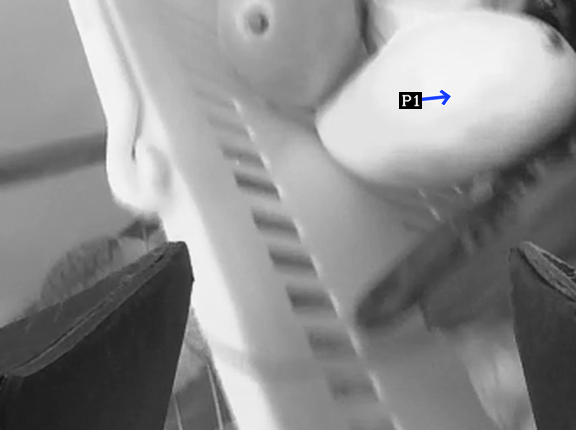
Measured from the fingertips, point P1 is 0.095m away.
